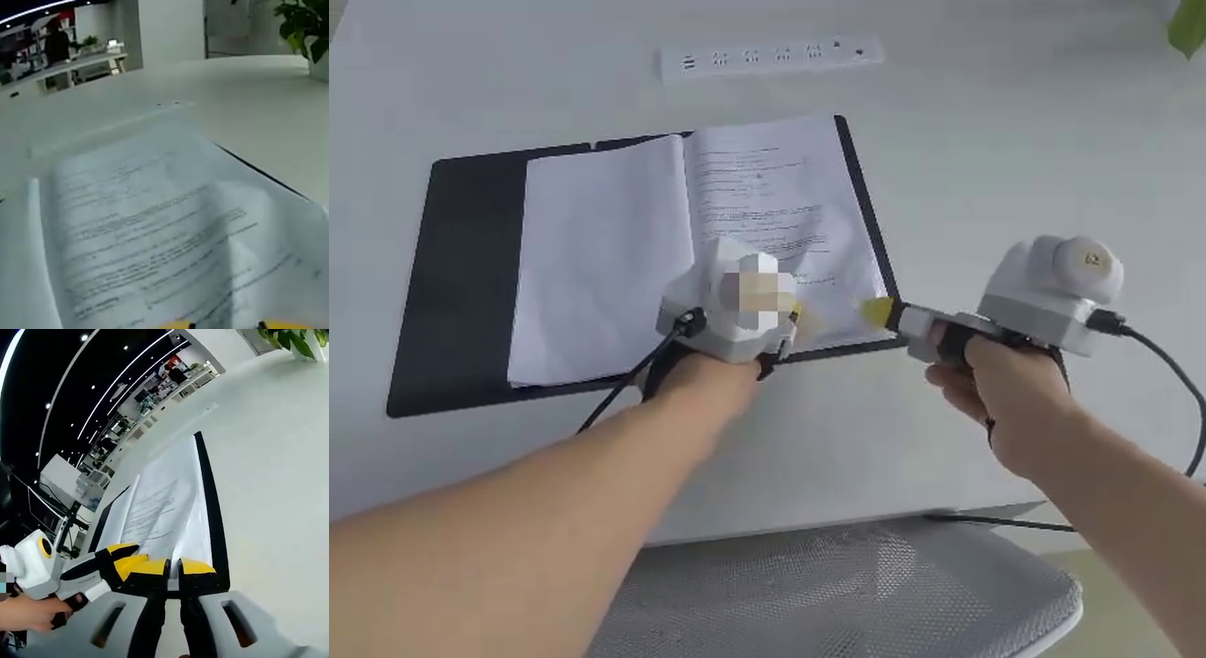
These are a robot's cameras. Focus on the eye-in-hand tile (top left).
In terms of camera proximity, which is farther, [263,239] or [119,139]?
[119,139]

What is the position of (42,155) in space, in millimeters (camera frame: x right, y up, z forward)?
(-188, 19, 372)

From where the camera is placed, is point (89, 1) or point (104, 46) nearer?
point (104, 46)

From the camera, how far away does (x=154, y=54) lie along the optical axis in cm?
267.0

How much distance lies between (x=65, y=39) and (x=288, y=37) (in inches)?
169.30

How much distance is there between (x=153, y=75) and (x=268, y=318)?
79.7 cm

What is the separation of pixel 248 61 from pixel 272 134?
29.16 inches

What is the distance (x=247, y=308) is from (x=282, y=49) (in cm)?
296.8

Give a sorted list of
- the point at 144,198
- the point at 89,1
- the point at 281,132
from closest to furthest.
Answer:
the point at 144,198
the point at 281,132
the point at 89,1

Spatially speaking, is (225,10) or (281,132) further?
(225,10)

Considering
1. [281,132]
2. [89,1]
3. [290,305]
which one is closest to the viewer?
[290,305]

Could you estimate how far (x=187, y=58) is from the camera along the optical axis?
2.855m

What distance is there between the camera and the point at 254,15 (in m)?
2.643

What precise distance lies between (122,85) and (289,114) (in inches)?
19.81

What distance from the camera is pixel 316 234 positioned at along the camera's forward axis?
14.3 cm

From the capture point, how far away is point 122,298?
132 mm

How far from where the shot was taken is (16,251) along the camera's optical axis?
18.3cm

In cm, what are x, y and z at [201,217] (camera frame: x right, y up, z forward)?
(2.6, -3.7, 18.2)

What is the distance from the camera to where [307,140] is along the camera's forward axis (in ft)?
0.943

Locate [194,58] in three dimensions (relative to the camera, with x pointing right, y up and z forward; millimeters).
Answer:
(294, 1246, 2899)

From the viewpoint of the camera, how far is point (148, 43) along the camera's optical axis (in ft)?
8.461

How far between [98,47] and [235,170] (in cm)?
517.4

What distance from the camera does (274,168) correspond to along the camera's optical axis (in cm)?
24.2
